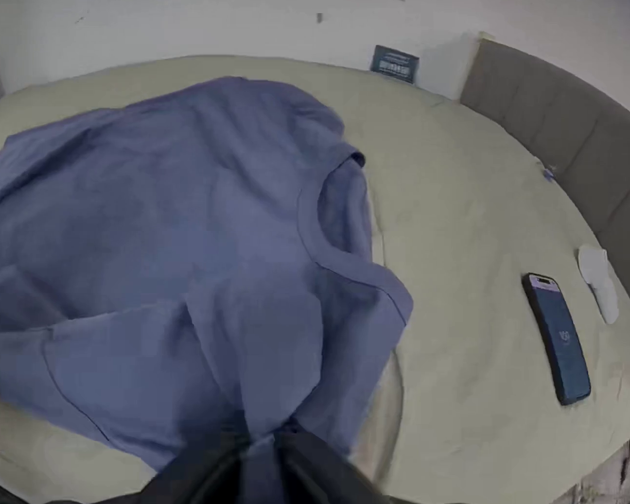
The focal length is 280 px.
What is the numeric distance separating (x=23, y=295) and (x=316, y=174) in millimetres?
277

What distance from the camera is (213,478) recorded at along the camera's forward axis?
0.053 m

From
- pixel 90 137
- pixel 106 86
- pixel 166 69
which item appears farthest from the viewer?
pixel 166 69

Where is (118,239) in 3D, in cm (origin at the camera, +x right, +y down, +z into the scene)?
(-15.5, -1.5, 18.2)

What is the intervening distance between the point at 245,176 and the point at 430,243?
0.605ft

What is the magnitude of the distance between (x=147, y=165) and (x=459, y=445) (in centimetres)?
36.5

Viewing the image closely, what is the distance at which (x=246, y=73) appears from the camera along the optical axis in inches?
23.12

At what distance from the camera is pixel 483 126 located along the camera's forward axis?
0.617 meters

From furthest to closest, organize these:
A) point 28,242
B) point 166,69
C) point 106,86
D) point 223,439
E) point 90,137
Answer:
point 166,69 > point 106,86 > point 90,137 > point 28,242 > point 223,439

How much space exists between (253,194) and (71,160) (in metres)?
0.252

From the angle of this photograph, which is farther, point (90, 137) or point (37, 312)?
point (90, 137)

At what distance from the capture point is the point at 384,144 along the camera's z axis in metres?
0.382

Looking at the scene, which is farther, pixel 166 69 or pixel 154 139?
pixel 166 69

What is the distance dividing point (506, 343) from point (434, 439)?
116 millimetres

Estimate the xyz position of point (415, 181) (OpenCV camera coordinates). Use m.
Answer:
(0.124, -0.088, 0.324)

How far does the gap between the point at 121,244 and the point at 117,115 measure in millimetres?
260

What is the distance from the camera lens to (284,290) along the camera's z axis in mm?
165

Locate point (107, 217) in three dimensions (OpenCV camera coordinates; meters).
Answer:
(-0.179, -0.037, 0.195)

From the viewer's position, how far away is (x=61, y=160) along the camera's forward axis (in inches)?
9.29

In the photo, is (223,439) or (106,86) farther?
(106,86)

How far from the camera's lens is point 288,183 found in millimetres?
251

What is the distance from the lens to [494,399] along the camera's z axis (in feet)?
0.526

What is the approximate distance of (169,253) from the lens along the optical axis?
184 millimetres
